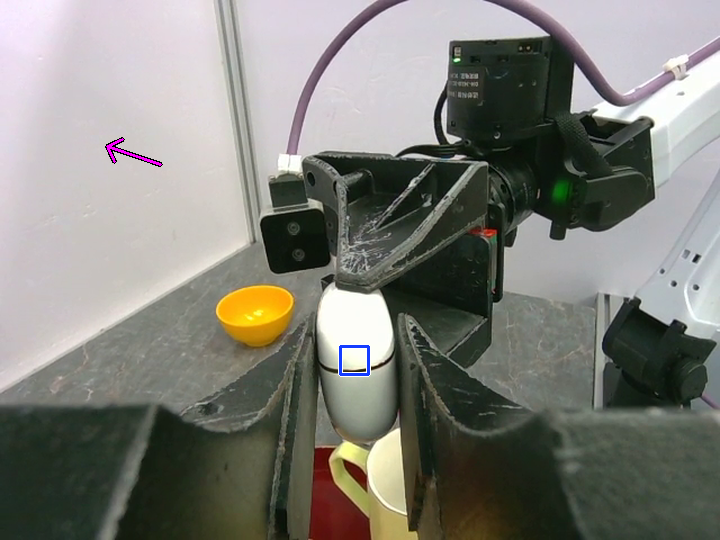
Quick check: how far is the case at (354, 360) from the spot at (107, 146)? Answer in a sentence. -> Measured in 3D, the distance from the case at (354, 360) to the spot at (107, 146) is 0.732 m.
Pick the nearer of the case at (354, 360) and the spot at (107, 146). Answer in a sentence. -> Checking the case at (354, 360) against the spot at (107, 146), the one with less depth is the case at (354, 360).
